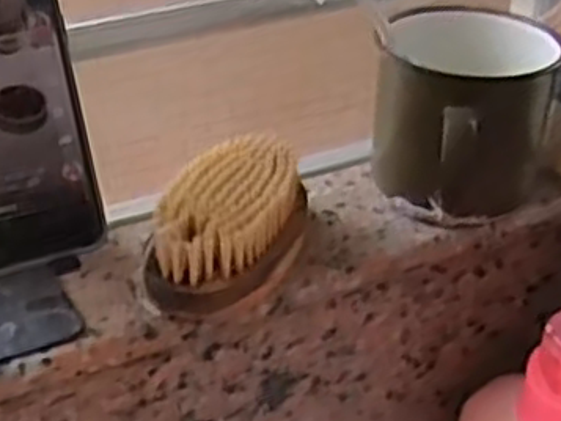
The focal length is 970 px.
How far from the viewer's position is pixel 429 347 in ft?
1.880

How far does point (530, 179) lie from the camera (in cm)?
53.3

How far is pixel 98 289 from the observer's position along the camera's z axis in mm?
471

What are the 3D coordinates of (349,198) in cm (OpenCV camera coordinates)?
(3.8, -0.7, 54.7)

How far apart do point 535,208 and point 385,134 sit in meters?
0.097

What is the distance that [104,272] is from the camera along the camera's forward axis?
1.582 feet

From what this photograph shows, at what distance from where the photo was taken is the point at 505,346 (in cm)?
59.8

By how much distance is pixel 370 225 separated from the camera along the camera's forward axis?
1.726ft

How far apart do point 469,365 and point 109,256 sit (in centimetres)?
23.8

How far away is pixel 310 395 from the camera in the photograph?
0.539m

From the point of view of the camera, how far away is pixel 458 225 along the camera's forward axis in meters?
0.530

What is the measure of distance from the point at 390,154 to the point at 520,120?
70mm

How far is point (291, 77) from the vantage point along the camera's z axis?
2.936ft

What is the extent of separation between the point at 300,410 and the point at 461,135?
0.179 meters

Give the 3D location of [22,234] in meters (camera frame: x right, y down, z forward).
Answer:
(-0.110, 0.010, 0.408)

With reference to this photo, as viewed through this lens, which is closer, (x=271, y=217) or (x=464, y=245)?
(x=271, y=217)

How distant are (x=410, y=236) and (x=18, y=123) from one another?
0.220m

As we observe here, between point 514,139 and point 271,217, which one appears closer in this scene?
point 271,217

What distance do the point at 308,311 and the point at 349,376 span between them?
0.211 ft

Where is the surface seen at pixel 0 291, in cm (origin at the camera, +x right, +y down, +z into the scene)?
(-13.6, 3.9, 46.2)
